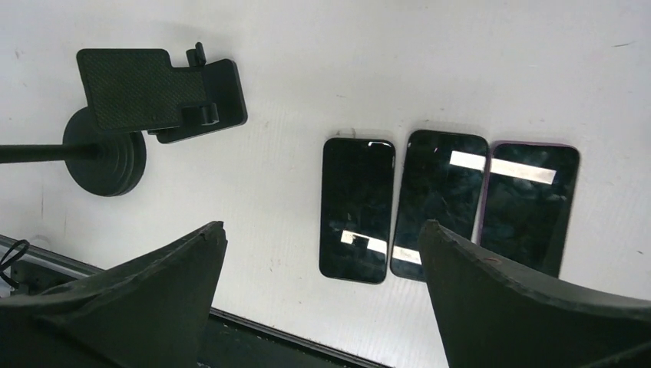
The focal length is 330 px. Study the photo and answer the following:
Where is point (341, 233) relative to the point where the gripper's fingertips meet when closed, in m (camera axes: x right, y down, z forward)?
(0.017, 0.030, 0.193)

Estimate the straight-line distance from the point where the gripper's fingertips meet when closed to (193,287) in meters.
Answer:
0.062

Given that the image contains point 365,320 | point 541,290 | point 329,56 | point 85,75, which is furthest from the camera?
point 365,320

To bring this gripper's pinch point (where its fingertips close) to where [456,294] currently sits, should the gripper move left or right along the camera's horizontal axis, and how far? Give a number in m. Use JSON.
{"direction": "right", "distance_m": 0.046}

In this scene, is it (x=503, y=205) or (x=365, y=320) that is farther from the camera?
(x=365, y=320)

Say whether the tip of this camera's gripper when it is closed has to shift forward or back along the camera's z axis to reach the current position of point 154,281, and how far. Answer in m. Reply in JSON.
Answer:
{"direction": "back", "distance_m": 0.067}

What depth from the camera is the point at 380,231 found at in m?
0.331

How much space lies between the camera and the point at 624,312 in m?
0.055

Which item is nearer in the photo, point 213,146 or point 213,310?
point 213,146

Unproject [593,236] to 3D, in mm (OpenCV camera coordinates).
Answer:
(235, 44, 288)

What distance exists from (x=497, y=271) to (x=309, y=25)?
30.6 cm

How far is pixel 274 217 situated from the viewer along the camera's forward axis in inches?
14.35

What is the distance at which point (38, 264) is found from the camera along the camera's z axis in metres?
0.458

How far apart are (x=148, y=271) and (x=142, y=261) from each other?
0.014 m

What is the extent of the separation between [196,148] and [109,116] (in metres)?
0.117

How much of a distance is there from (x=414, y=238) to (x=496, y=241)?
0.238ft

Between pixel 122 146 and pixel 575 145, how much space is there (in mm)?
465

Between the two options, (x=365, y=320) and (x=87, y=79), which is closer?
(x=87, y=79)

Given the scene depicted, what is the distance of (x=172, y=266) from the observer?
0.092 m

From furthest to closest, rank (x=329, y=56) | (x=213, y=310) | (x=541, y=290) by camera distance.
(x=213, y=310)
(x=329, y=56)
(x=541, y=290)

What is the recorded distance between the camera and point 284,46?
0.338 m

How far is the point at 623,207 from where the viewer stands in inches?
10.98

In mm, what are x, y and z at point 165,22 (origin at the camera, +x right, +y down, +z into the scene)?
(-180, -185, 369)

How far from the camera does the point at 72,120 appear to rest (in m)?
0.405

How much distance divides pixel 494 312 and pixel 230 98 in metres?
0.327

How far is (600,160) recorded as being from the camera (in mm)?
279

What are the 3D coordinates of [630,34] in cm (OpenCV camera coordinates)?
(24.2, -12.1, 26.2)
